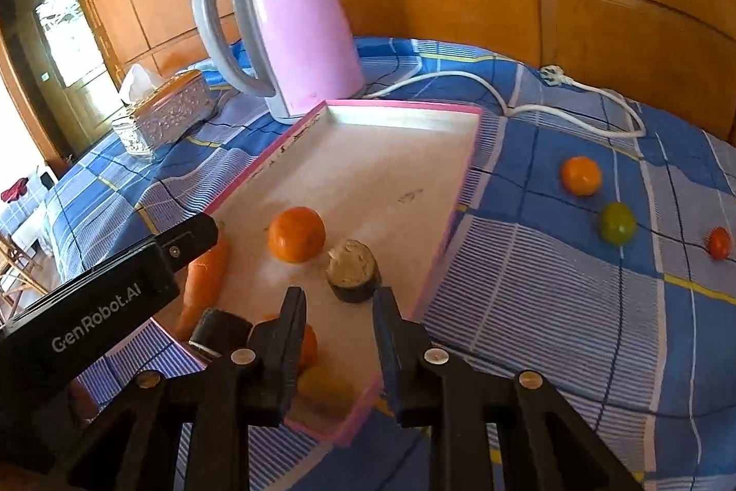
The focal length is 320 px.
width of the cut slice in scene (cm) ... 3.0
camera-to-yellow fruit distance (cm) ... 15.7
closest to lens, the loose orange or the cloth ... cloth
camera depth of the cut slice (cm) ... 18.3
